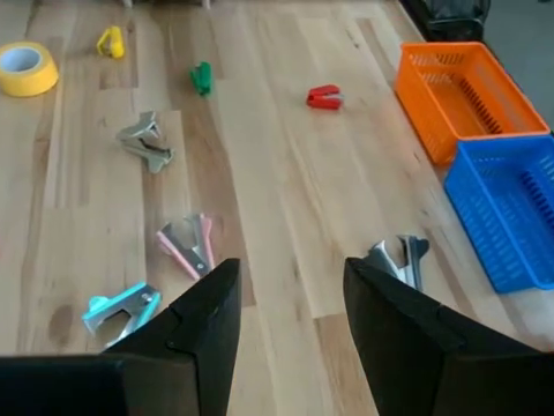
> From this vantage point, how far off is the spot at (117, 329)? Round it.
28 centimeters.
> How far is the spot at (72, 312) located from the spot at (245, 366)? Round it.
14 centimeters.
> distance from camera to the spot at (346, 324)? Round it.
32 centimeters.
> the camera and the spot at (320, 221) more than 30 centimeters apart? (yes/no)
Yes.
